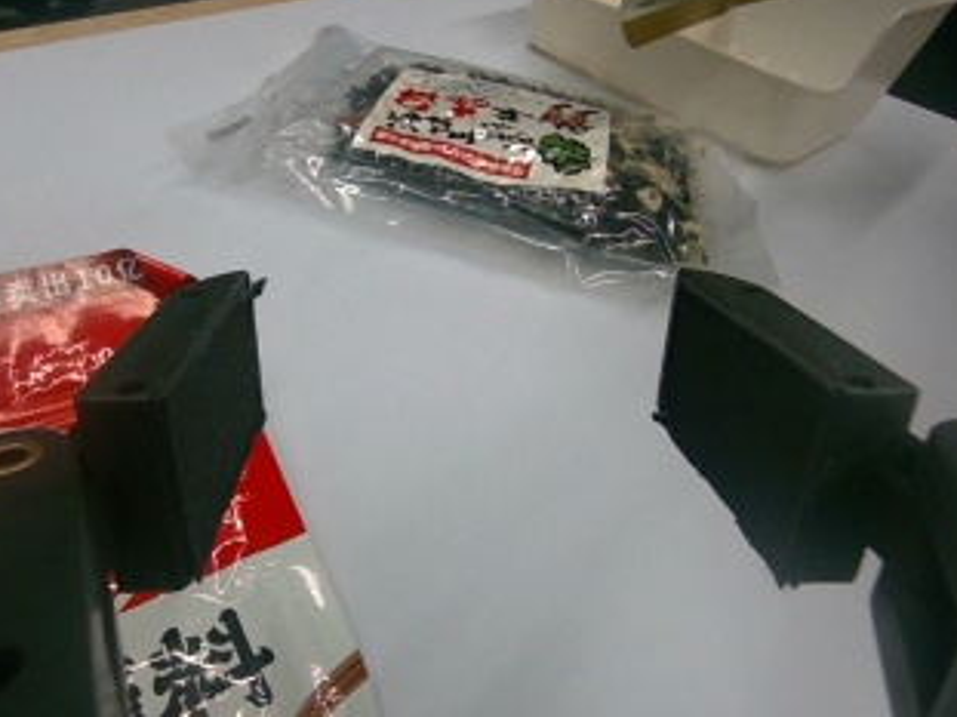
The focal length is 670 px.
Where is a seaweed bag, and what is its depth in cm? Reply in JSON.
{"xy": [395, 127], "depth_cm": 33.3}
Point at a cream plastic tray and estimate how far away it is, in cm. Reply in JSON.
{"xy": [773, 75], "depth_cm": 36.8}
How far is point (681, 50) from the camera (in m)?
0.400
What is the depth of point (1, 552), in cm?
5.9
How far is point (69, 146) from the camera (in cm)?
31.7
